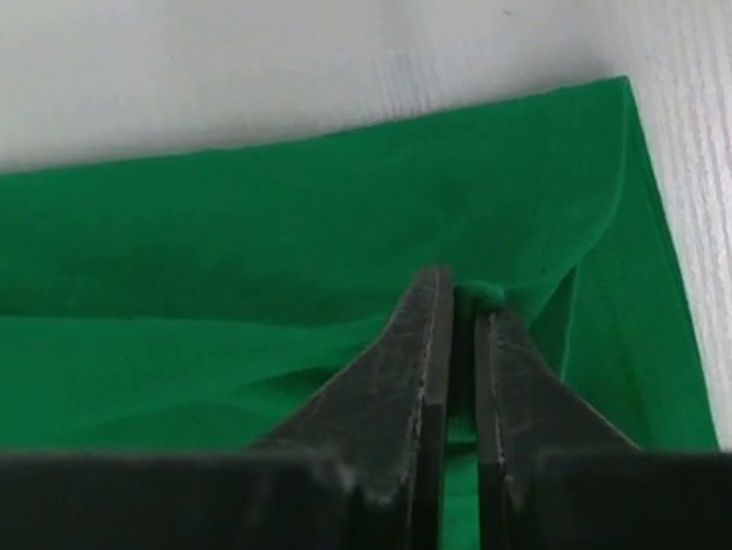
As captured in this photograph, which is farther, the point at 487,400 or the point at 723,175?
the point at 723,175

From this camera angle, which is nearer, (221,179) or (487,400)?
(487,400)

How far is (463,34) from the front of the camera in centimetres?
23.2

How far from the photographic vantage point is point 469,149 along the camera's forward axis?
0.233m

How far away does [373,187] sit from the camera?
23.9 centimetres

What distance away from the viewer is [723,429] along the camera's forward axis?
0.241 metres

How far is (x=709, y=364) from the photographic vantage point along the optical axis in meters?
0.238

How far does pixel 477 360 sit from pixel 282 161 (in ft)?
0.470

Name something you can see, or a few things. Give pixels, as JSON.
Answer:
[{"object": "hem", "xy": [481, 298]}]

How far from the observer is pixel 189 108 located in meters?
0.252

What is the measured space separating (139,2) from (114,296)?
3.29 inches

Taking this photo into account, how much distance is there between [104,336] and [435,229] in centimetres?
9.8

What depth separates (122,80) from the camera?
254mm

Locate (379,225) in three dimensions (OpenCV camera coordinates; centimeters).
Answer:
(0.5, -1.4, 23.9)

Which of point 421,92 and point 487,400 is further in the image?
point 421,92

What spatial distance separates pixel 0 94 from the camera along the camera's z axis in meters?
0.263

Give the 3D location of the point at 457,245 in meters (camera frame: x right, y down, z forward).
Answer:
(0.026, -0.008, 0.235)

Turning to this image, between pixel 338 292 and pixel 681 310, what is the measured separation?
9.6cm
